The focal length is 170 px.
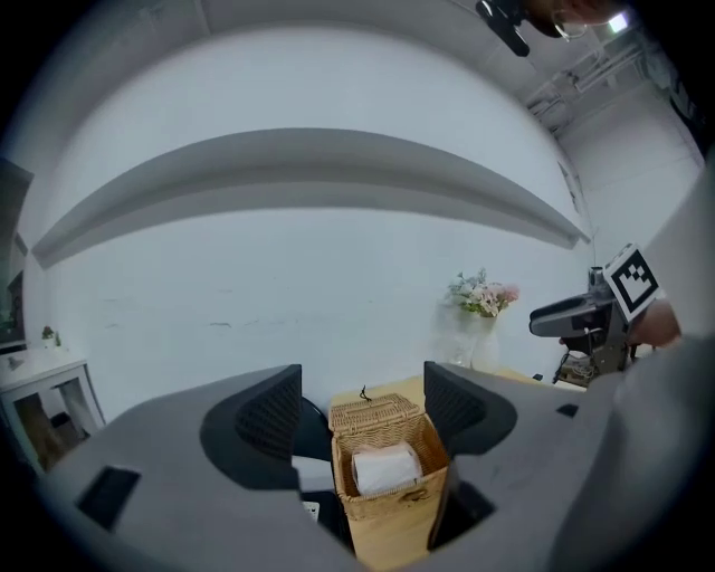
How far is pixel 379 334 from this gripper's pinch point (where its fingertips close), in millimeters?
413

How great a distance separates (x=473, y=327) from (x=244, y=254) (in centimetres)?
84.9

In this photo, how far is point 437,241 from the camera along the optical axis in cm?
57.1

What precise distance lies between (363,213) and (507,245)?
2.453ft

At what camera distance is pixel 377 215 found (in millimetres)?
523

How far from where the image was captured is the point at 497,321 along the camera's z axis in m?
0.45

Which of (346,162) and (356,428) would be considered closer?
(356,428)

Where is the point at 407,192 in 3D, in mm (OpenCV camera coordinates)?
(168, -331, 553)

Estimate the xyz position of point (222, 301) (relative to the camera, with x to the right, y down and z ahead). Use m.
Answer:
(-0.398, 0.049, 0.407)

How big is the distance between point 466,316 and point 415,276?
279mm

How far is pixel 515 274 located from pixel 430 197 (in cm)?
60.4

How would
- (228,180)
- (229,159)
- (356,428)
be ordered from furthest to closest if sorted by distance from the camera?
(228,180), (229,159), (356,428)

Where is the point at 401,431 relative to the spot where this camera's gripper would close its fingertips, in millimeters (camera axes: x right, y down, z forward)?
(69, 224, 142)

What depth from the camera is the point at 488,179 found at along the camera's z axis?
0.52 m

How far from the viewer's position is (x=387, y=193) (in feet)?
1.75

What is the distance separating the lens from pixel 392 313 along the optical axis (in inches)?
20.46

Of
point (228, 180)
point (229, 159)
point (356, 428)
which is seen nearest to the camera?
point (356, 428)

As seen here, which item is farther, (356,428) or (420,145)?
(420,145)

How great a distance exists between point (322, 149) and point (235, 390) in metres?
0.56

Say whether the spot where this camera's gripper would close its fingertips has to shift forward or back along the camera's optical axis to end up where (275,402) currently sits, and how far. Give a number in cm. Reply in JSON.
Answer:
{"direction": "back", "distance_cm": 5.2}

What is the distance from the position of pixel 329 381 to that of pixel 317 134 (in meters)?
0.70

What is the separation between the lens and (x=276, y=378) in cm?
6.5

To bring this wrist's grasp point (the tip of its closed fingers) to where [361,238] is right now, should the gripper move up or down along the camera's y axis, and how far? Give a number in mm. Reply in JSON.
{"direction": "up", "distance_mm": 195}

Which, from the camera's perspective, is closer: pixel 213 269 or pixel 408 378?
pixel 213 269

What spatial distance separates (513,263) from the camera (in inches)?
26.80

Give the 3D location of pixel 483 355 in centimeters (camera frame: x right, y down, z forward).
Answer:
(39.9, 23.4, 45.5)

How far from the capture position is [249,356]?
0.42 meters
